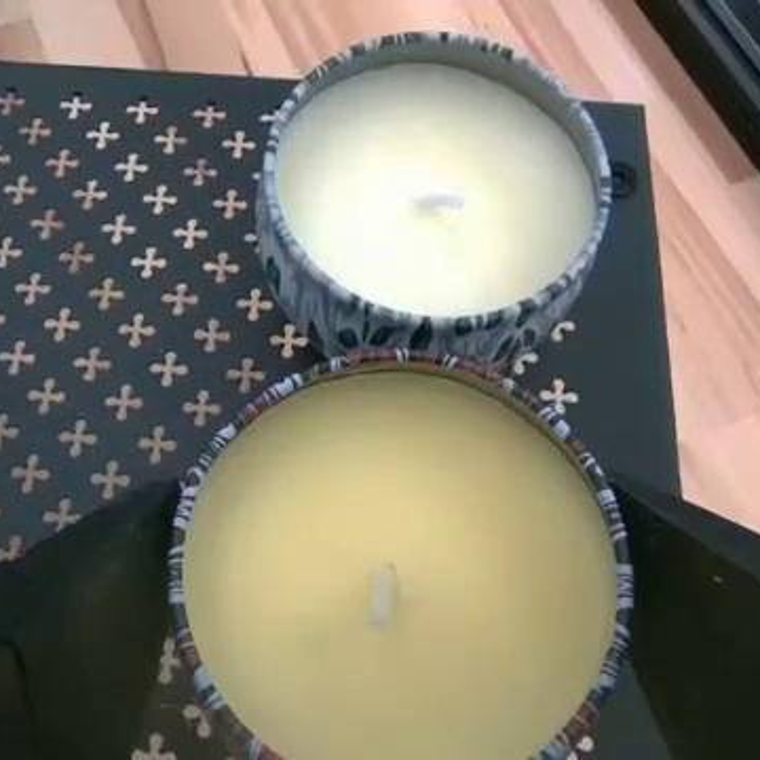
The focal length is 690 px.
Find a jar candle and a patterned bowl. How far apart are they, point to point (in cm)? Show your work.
Jar candle: at (435, 180), depth ~ 11.8 cm
Patterned bowl: at (345, 324), depth ~ 11.2 cm
Offset across the image ~ 3.0 cm
Depth offset = 11.8 - 11.2 = 0.6 cm
Distance = sqrt(offset across the image**2 + depth offset**2) = sqrt(3.0**2 + 0.6**2) = 3.1 cm
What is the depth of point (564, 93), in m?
0.119
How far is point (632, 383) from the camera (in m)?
0.140
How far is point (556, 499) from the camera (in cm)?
10.0
